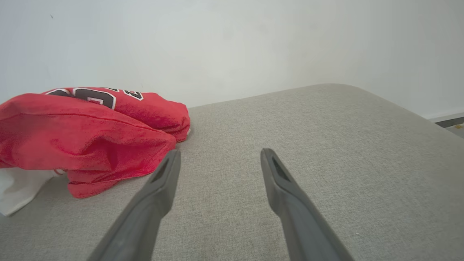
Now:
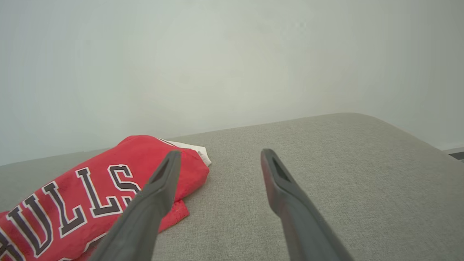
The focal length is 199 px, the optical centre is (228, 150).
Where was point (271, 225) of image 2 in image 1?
[247, 192]
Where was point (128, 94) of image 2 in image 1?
[100, 72]
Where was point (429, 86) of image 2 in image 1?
[409, 56]
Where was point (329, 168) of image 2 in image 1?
[308, 135]
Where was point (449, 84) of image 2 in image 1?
[429, 54]
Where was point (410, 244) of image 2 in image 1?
[385, 202]
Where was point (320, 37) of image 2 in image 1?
[301, 4]
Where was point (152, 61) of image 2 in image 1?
[123, 34]
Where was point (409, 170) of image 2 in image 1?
[387, 133]
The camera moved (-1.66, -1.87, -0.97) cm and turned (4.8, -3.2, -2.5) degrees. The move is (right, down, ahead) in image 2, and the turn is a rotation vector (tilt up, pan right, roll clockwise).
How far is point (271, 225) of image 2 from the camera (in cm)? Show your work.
Same point in image 1: (247, 192)
Lens distortion: small
Corrected for the turn = (247, 192) rotated by (-4.8, 3.2, 2.5) degrees = (257, 211)
Disparity in x = 257 − 271 = -14 px
Pixels from centre = 257 − 228 = 29 px
Depth = (focal length × move right − pixels from centre × move ahead) ÷ disparity = (199 × (-1.66) − 29 × (-0.97)) ÷ (-14) = (-330.34 − (-28.13)) ÷ (-14) = -302.21 ÷ (-14) = 21.6 cm
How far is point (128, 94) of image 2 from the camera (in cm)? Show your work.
Same point in image 1: (100, 72)
Lens distortion: small
Corrected for the turn = (100, 72) rotated by (-4.8, 3.2, 2.5) degrees = (121, 88)
Disparity in x = 121 − 128 = -7 px, too small to triangulate
Depth ≈ 59.7 cm
